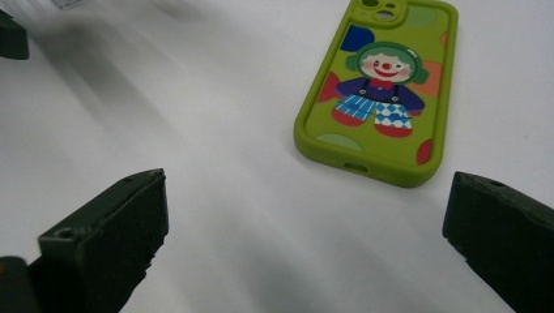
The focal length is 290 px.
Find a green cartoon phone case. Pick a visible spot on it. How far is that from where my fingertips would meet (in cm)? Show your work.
Where the fingertips would meet: at (299, 173), depth: about 11.2 cm
Green cartoon phone case: at (370, 125), depth: about 15.0 cm
Forward = object depth - fingertip depth = 15.0 - 11.2 = 3.8 cm
Right of the fingertips: about 4.0 cm
Down from the fingertips: about -2.3 cm
Total distance = sqrt(forward^2 + right^2 + down^2) = sqrt(3.8^2 + 4.0^2 + (-2.3)^2) = 6.0 cm
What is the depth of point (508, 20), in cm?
20.1
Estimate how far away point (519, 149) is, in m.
0.146
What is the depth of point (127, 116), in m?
0.185
